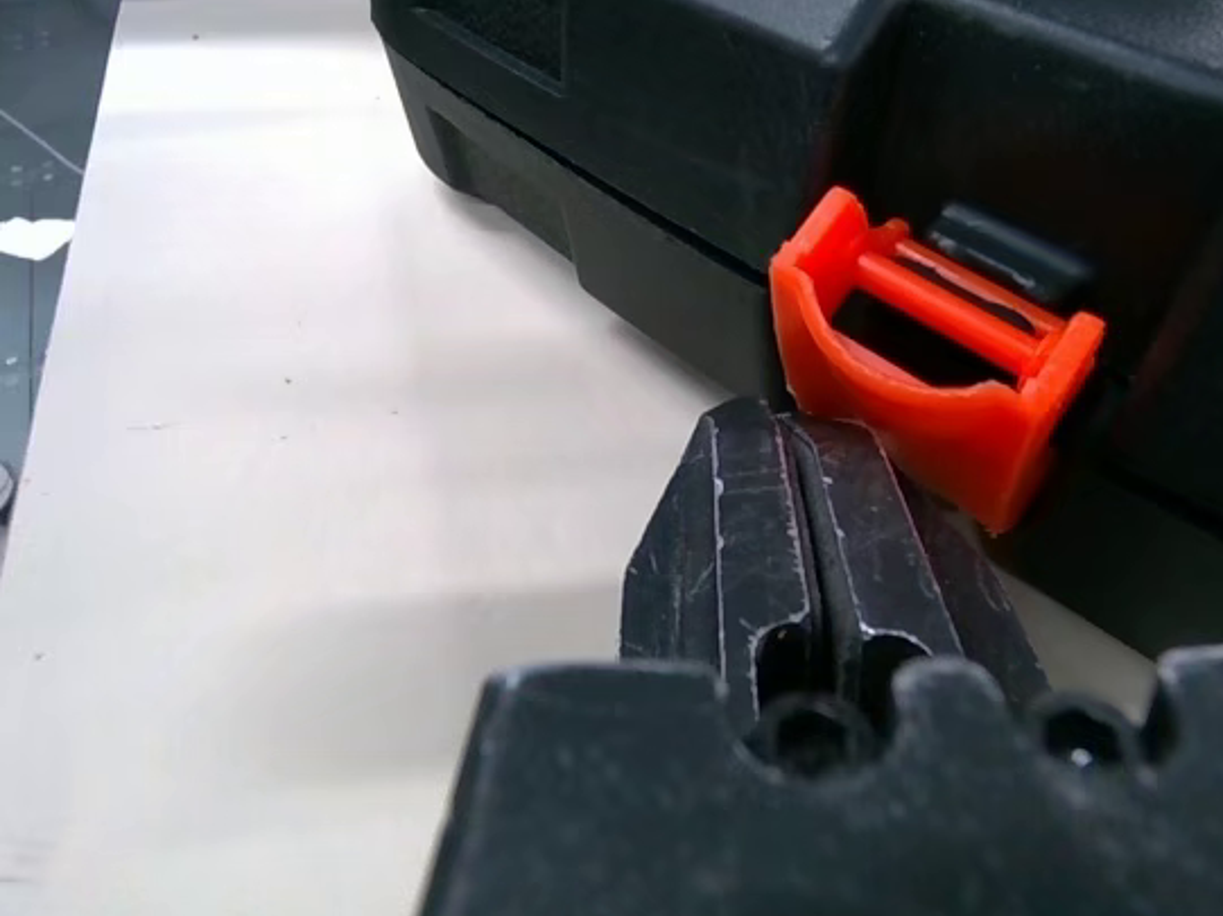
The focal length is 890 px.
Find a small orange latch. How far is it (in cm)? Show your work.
Position in the image: (973, 439)
Edges: (770, 285), (1051, 427)
Apparent size = sqrt((1051 - 770)**2 + (427 - 285)**2) = 315 px
Real size ~ 2.7 cm
Depth = focal length * real size / apparent size = 890 * 2.7 / 315 = 7.6 cm
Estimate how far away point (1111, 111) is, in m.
0.07
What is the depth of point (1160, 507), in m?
0.08
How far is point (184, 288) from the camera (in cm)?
13.9
